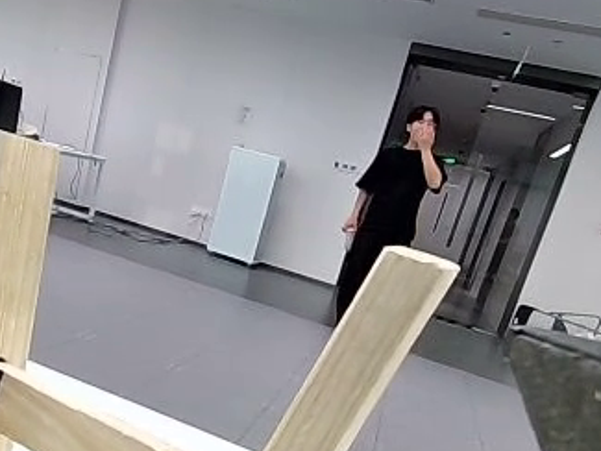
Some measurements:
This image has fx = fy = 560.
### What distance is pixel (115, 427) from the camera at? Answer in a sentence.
Pixel (115, 427) appears at a camera distance of 18.7 cm.

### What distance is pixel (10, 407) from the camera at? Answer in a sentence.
Pixel (10, 407) appears at a camera distance of 19.9 cm.

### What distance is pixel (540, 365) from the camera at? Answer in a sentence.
Pixel (540, 365) appears at a camera distance of 8.5 cm.

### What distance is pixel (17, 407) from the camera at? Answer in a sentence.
Pixel (17, 407) appears at a camera distance of 19.8 cm.

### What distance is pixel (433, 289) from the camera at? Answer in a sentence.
Pixel (433, 289) appears at a camera distance of 15.1 cm.

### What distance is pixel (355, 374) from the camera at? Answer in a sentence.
Pixel (355, 374) appears at a camera distance of 15.3 cm.

